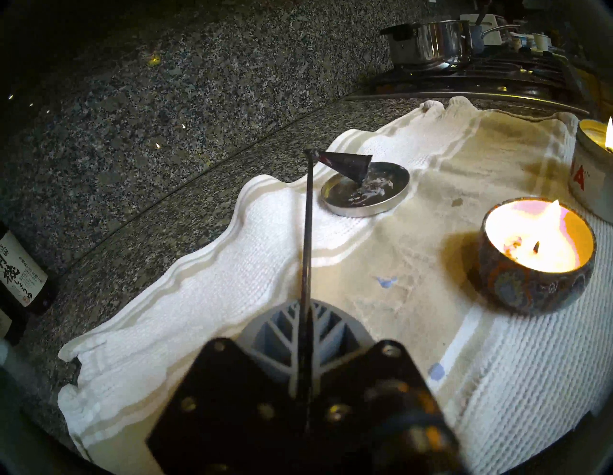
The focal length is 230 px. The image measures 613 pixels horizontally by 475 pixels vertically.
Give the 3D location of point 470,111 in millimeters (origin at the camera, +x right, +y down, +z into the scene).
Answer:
(226, -174, 281)

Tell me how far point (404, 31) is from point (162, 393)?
2.087ft

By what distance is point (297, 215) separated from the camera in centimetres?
22.4

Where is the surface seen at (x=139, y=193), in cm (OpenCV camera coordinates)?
(-29.8, -8.0, 38.7)

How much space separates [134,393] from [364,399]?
156mm

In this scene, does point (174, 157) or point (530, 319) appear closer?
point (530, 319)

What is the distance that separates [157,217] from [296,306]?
35.0 cm

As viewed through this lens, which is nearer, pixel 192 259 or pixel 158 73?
pixel 192 259

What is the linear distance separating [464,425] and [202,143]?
0.51 meters

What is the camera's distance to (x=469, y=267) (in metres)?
0.13

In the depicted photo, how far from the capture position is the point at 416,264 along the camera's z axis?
140mm

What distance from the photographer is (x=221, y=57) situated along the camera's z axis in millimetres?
393

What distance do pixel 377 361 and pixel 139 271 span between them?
28.0 centimetres

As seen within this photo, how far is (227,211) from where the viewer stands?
292mm

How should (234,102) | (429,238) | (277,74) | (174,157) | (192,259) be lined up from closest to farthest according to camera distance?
(429,238)
(192,259)
(174,157)
(234,102)
(277,74)

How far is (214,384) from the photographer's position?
0.201 ft

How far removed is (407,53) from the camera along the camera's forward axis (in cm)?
44.4

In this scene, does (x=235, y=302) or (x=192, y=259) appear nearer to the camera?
(x=235, y=302)

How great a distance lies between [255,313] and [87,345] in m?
0.16

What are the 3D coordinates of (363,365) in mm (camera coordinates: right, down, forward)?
(18, 40, 70)

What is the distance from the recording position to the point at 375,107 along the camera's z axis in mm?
450

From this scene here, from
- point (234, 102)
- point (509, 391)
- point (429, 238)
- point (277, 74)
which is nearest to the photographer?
point (509, 391)

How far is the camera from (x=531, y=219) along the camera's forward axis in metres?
0.10
